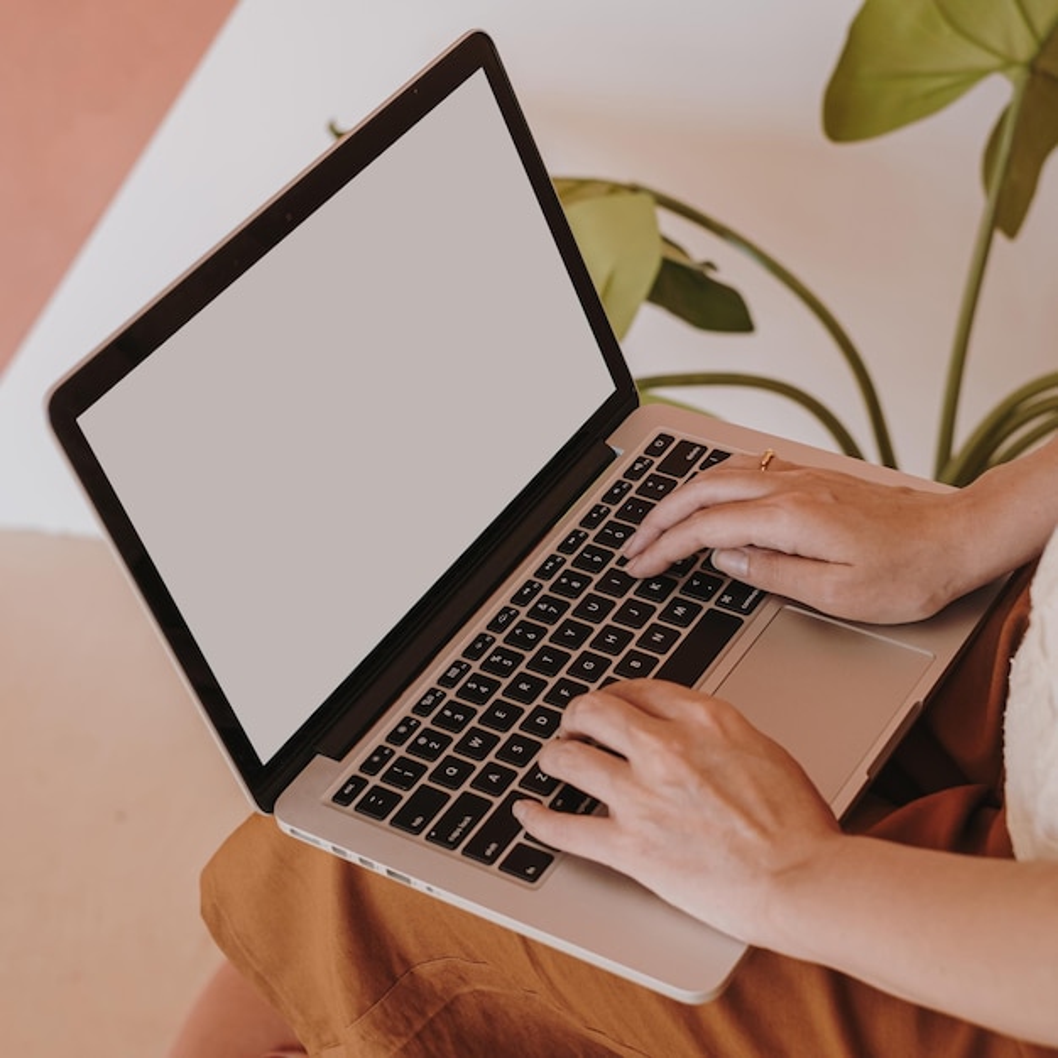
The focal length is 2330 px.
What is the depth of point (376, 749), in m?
1.044
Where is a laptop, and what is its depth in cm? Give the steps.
Location: (448, 526)
Edge pixels: (239, 229), (739, 959)
Apparent span = √((739 - 239)² + (959 - 229)²) = 885 px
Actual span ≈ 40.4 cm
Distance from the camera = focal length × actual span / apparent span = 2330 × 40.4 / 885 = 106.4 cm
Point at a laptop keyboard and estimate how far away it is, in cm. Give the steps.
Location: (545, 673)
Edge pixels: (406, 832), (727, 453)
Apparent span = √((727 - 406)² + (832 - 453)²) = 497 px
Actual span ≈ 22.9 cm
Distance from the camera = focal length × actual span / apparent span = 2330 × 22.9 / 497 = 107.4 cm
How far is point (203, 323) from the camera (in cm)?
98.8
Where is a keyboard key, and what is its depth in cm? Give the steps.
Location: (700, 648)
Edge pixels: (670, 678), (732, 614)
Apparent span = √((732 - 670)² + (678 - 614)²) = 89 px
Actual span ≈ 4.2 cm
Distance from the camera = focal length × actual span / apparent span = 2330 × 4.2 / 89 = 110.0 cm
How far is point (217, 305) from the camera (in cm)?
99.3
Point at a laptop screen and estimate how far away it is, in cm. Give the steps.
Location: (352, 411)
Edge pixels: (200, 644), (514, 147)
Apparent span = √((514 - 200)² + (644 - 147)²) = 588 px
Actual span ≈ 26.9 cm
Distance from the camera = focal length × actual span / apparent span = 2330 × 26.9 / 588 = 106.6 cm
